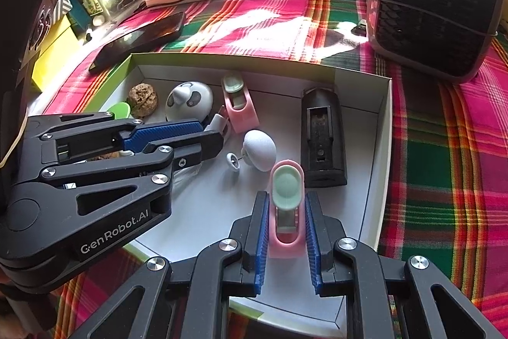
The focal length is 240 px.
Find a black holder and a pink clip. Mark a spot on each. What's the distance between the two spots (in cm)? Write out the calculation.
Black holder: pixel (322, 142), depth ≈ 13.3 cm
Pink clip: pixel (285, 207), depth ≈ 11.1 cm
Gap across the image ≈ 3.7 cm
Depth gap = 13.3 − 11.1 = 2.2 cm
Total distance = √(gap across the image² + depth gap²) = √(3.7² + 2.2²) = 4.3 cm
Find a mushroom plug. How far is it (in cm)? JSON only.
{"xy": [258, 150], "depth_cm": 13.3}
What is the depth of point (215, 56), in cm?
17.2
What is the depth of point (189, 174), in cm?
15.3
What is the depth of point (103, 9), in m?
0.378
